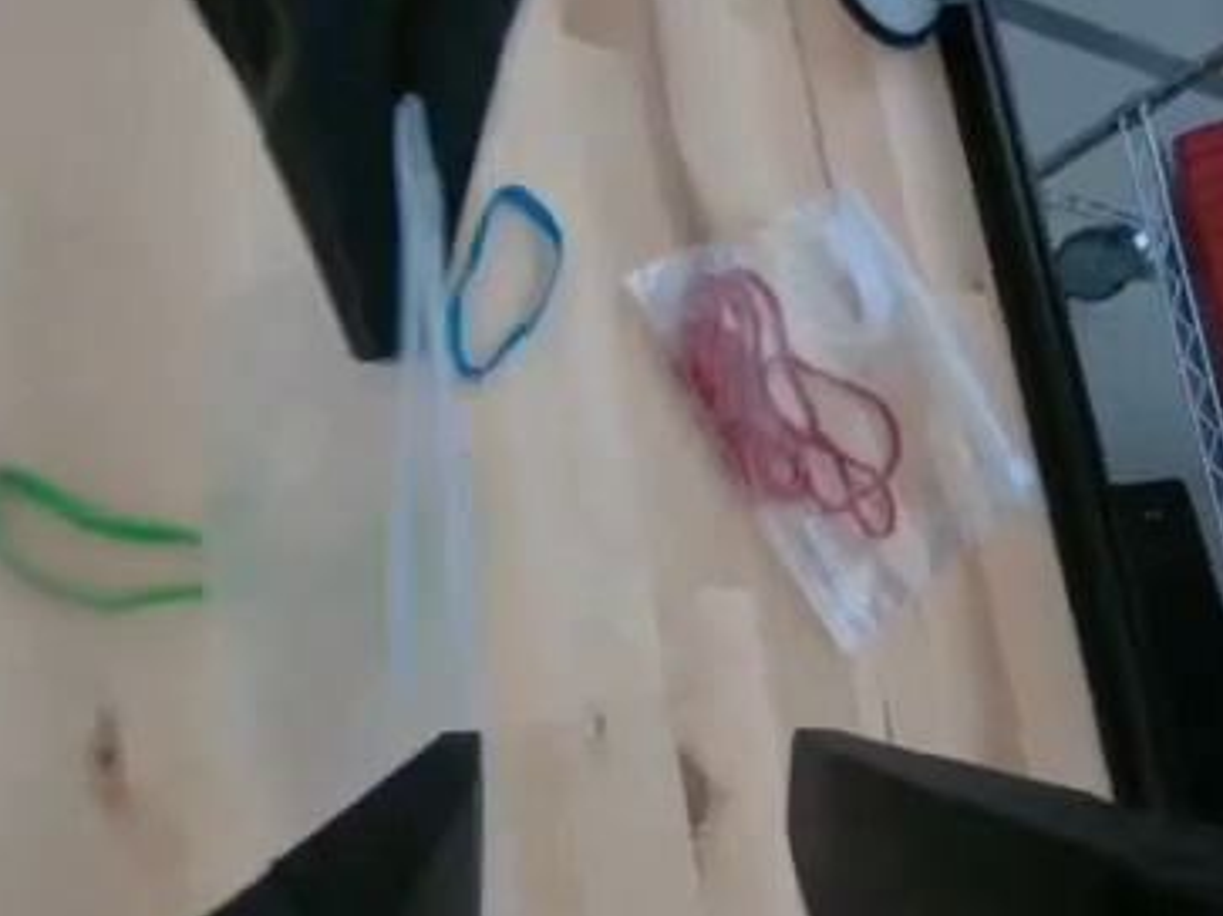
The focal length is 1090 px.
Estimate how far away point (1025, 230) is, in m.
0.51
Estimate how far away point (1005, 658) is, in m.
0.46
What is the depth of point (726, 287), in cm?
43.0
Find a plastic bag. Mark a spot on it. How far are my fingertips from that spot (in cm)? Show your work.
Where the fingertips would meet: at (636, 773), depth: about 10.9 cm
Plastic bag: at (820, 365), depth: about 44.5 cm
Forward = object depth - fingertip depth = 44.5 - 10.9 = 33.6 cm
Right of the fingertips: about 10.8 cm
Down from the fingertips: about -10.9 cm
Total distance = sqrt(forward^2 + right^2 + down^2) = sqrt(33.6^2 + 10.8^2 + (-10.9)^2) = 36.9 cm
